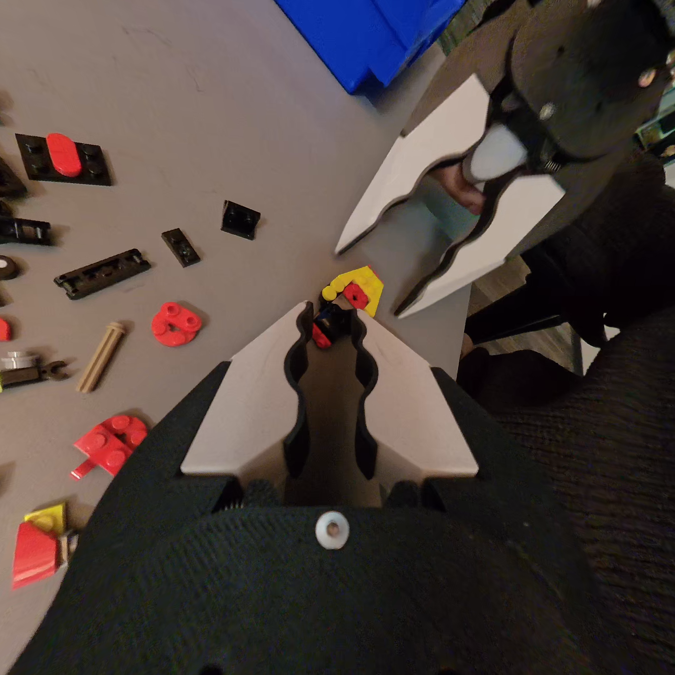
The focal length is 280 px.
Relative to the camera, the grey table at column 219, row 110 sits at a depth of 6.2 inches.
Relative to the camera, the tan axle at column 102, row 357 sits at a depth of 3.9 inches.
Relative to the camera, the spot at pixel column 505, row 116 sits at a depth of 5.6 inches.
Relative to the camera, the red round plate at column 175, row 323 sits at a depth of 4.5 inches.
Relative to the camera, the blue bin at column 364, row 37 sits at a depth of 7.7 inches.
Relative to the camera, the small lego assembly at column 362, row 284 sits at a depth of 6.5 inches.
